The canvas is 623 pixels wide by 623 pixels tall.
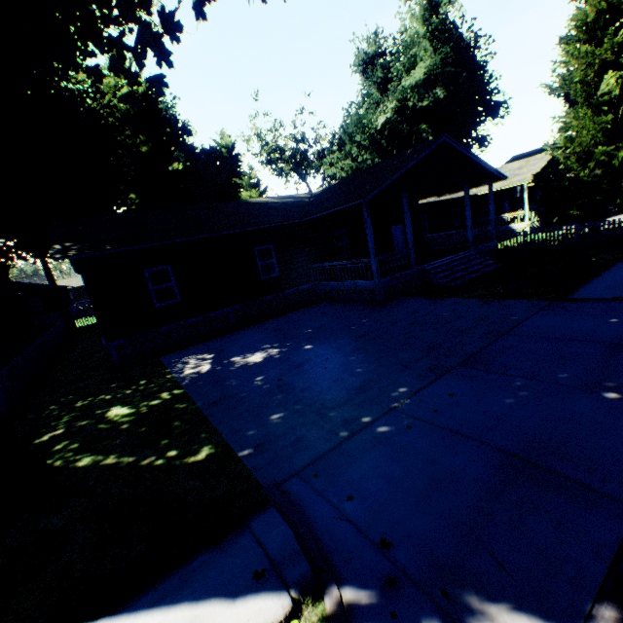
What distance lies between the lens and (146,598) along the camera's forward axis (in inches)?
126

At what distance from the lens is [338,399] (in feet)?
21.3

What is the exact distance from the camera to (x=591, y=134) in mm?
17188

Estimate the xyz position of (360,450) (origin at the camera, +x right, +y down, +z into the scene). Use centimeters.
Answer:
(76, 214, 481)

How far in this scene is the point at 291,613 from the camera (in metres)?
2.79

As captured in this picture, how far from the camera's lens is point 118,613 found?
3098 mm

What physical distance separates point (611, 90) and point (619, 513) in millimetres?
22991

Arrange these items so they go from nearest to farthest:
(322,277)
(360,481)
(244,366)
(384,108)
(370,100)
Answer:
(360,481)
(244,366)
(322,277)
(384,108)
(370,100)

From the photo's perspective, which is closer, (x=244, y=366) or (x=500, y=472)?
(x=500, y=472)

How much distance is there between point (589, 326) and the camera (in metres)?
7.23

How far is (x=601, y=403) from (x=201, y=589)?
582 cm

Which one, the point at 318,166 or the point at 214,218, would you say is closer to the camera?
the point at 214,218

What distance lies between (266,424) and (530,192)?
58841 millimetres

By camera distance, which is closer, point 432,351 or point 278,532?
point 278,532

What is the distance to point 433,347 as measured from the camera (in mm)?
8086

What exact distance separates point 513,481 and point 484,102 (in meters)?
58.6

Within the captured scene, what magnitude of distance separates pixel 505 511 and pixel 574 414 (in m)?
2.21

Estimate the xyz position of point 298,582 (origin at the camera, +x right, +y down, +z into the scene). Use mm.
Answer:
(-128, 2638, 3031)

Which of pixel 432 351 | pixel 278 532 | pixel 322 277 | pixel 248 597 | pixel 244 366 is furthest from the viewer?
pixel 322 277

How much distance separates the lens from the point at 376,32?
1661 inches

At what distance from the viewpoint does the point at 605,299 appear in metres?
8.59

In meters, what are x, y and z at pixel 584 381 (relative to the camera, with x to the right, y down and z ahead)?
(4.58, 1.17, 5.22)

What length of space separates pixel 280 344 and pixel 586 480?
8.70 meters
